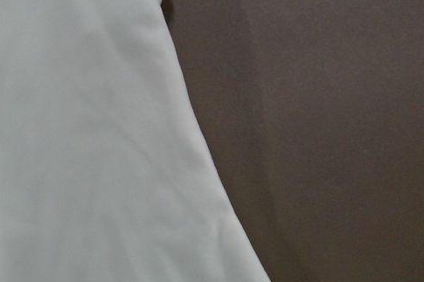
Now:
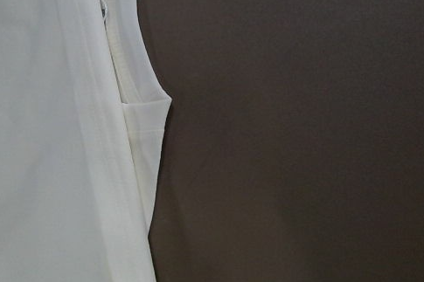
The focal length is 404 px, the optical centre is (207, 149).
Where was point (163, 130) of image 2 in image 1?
out of view
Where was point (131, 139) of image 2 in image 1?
out of view
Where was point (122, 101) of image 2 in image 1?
out of view
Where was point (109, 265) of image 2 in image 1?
out of view
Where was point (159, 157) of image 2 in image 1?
out of view
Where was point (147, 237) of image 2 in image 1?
out of view
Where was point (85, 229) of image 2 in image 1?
out of view
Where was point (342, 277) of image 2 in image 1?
out of view
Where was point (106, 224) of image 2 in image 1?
out of view
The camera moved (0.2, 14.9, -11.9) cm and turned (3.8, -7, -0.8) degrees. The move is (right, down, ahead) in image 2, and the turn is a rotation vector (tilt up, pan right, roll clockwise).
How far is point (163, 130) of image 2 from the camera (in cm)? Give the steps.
In image 1: out of view, so can't triangulate
Depth by eye ~ 28.5 cm
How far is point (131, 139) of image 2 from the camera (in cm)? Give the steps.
In image 1: out of view, so can't triangulate
Depth by eye ~ 29.2 cm
